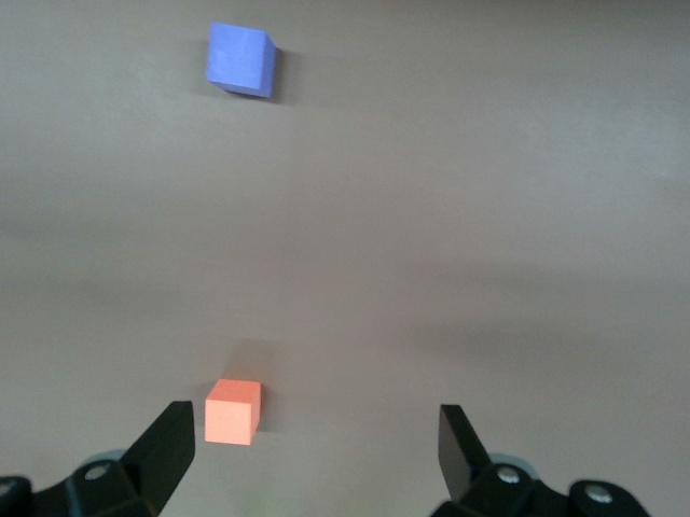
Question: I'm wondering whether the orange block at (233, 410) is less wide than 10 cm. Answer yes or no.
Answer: yes

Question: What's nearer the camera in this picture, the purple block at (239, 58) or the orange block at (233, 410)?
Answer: purple block

